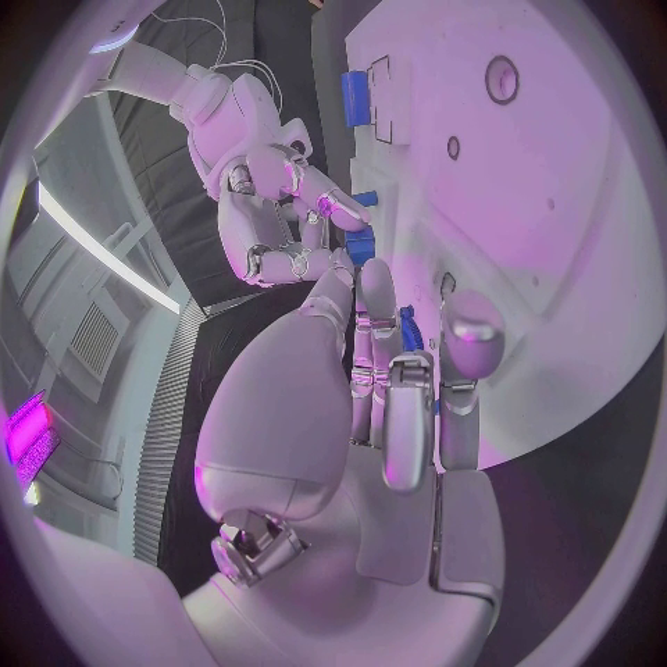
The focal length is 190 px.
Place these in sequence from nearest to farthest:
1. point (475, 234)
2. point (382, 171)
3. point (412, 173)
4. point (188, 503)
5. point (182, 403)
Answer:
point (475, 234) → point (412, 173) → point (382, 171) → point (188, 503) → point (182, 403)

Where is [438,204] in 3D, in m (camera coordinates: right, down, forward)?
(0.080, -0.080, 0.119)

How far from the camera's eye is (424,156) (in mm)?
122

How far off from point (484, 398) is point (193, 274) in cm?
161.6

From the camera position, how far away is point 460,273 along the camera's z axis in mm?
116

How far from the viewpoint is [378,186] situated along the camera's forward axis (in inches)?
8.22

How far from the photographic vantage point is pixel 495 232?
0.08 m

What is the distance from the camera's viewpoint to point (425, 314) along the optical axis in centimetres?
19.3

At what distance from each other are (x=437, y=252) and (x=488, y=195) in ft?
0.22

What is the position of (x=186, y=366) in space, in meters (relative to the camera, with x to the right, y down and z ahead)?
(-1.231, 0.213, 1.295)

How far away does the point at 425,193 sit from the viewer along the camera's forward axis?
0.14 metres

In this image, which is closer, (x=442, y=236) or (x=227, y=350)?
(x=442, y=236)

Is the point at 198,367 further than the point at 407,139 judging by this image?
Yes

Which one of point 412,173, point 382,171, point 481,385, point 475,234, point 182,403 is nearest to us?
point 475,234

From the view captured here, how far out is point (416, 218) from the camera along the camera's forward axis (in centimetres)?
16.7

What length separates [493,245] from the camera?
0.260ft

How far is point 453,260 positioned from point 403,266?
0.10 meters

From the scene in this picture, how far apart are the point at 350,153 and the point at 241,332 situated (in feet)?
3.68

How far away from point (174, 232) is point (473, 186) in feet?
5.07

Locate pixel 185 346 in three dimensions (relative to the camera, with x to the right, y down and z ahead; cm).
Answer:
(-137.5, 9.1, 143.6)

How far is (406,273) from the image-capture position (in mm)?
219

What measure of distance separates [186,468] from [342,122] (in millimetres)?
1384
